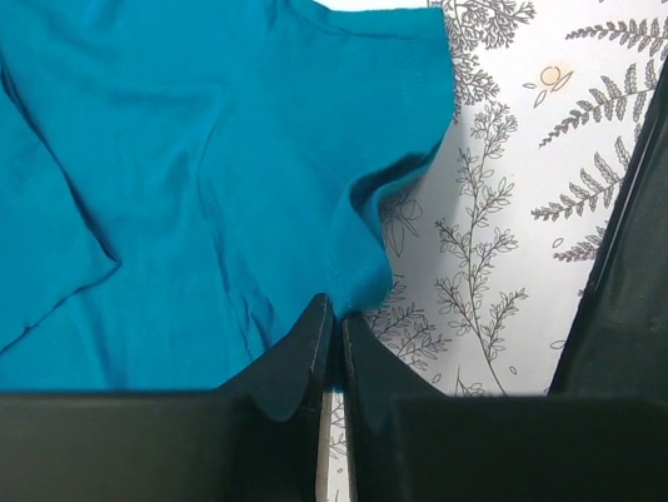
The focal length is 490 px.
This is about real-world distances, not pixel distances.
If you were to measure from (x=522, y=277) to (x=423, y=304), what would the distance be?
44 mm

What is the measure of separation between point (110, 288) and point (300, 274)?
0.124 metres

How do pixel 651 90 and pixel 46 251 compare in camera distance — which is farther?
pixel 46 251

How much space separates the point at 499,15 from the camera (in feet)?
0.657

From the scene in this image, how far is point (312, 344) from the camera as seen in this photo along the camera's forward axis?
0.332 ft

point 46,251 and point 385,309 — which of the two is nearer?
point 385,309

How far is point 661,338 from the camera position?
0.632ft

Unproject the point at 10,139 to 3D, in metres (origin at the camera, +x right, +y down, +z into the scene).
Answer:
(-0.190, -0.065, 0.286)

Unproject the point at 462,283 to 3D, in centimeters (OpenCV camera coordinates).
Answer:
(5.7, 1.4, 21.6)

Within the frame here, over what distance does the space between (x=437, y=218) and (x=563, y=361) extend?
8.0 cm

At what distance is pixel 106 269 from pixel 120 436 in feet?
0.884

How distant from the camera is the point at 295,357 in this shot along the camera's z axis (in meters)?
0.094

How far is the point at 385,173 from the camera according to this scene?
204 mm

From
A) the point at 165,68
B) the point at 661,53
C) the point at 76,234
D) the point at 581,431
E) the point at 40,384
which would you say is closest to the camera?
the point at 581,431

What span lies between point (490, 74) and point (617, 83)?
4.8 cm

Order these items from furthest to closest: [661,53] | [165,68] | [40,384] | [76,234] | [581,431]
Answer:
[40,384] > [76,234] > [165,68] > [661,53] > [581,431]

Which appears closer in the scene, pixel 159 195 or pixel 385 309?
pixel 385 309

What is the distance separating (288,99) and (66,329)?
0.189 m

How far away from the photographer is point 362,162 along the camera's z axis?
0.216 m

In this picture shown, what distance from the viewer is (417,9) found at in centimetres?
20.8

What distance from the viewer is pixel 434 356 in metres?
0.223

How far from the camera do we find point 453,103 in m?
0.206

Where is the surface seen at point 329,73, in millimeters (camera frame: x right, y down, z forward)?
(-2, -81, 224)
